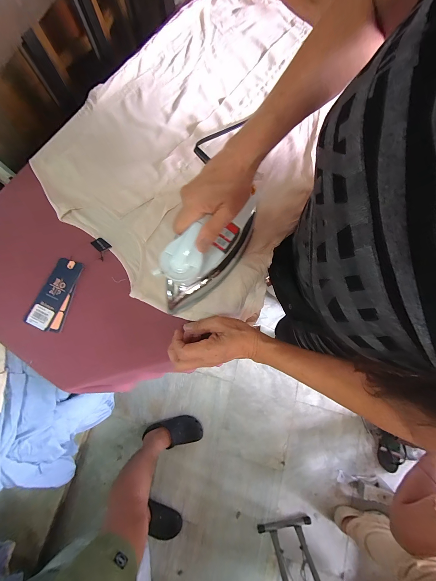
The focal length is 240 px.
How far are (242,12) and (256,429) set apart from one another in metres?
1.35

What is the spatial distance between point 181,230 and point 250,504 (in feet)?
4.03

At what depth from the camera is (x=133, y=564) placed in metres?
0.55

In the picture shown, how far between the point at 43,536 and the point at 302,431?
1.15m

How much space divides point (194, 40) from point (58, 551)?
179.7 centimetres

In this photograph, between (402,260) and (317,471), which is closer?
(402,260)

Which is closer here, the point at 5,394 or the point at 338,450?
the point at 5,394

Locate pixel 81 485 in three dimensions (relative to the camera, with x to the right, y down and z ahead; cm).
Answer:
(-61.8, 88.2, 106.7)

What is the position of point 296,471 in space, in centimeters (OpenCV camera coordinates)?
(33.8, 78.0, 101.5)

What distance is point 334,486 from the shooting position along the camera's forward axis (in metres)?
1.00

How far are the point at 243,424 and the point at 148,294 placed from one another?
950 mm

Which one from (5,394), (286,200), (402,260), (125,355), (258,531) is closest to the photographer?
(402,260)

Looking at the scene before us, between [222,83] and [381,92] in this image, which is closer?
[381,92]

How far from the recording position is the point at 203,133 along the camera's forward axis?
0.44 metres

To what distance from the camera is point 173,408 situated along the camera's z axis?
1.12m

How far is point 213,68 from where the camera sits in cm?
47.5

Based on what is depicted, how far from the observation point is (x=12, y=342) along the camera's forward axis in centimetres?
37.8

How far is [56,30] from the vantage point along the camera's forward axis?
0.51 meters

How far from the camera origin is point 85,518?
1.05 metres

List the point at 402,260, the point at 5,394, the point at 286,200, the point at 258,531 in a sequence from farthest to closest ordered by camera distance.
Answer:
the point at 258,531 → the point at 5,394 → the point at 286,200 → the point at 402,260

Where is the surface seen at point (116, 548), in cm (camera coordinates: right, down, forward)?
(-23.5, 59.5, 54.5)

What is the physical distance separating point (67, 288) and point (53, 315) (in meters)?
0.05

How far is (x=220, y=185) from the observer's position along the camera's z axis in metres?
0.27
